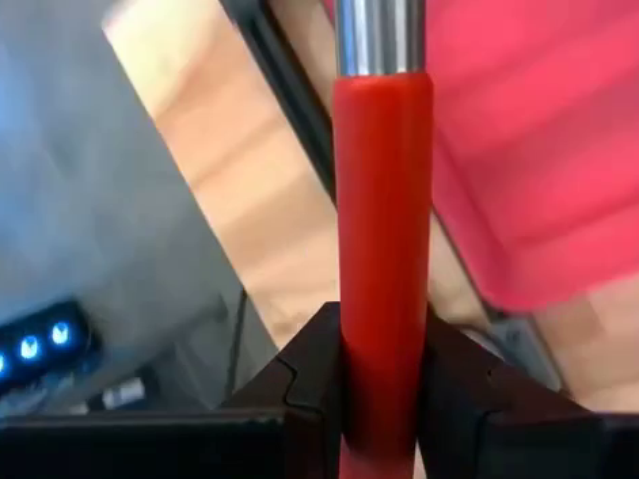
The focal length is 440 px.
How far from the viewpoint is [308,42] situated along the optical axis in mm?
285

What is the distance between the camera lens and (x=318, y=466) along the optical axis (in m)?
0.051

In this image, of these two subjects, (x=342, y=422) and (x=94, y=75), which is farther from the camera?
(x=94, y=75)

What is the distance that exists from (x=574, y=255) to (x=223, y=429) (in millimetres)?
264

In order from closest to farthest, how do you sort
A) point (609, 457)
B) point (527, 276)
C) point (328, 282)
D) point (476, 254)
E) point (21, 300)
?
1. point (609, 457)
2. point (476, 254)
3. point (527, 276)
4. point (328, 282)
5. point (21, 300)

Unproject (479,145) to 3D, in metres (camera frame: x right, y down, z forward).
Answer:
(0.094, -0.055, 0.254)

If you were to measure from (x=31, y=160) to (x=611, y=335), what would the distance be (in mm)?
1930

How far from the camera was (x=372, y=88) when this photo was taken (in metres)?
0.065

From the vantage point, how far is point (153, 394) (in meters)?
1.506

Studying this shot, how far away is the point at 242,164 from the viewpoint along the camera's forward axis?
33.0 centimetres

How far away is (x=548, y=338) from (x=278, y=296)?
7.58 inches

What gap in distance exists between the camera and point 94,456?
0.036 metres

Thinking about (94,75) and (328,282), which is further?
(94,75)

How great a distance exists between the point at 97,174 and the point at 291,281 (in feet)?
4.709

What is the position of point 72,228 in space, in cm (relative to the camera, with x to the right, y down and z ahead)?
(-92.3, -4.0, 166.4)

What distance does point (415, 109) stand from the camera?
0.066 m

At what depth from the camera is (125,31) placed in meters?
0.346

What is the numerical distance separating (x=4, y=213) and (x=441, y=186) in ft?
6.871

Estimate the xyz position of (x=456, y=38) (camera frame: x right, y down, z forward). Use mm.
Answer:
(77, -113, 245)

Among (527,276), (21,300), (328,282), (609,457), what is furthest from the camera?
(21,300)

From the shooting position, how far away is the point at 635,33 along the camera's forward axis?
0.695 ft

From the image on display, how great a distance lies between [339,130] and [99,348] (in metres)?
1.973

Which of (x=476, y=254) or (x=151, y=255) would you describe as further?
(x=151, y=255)
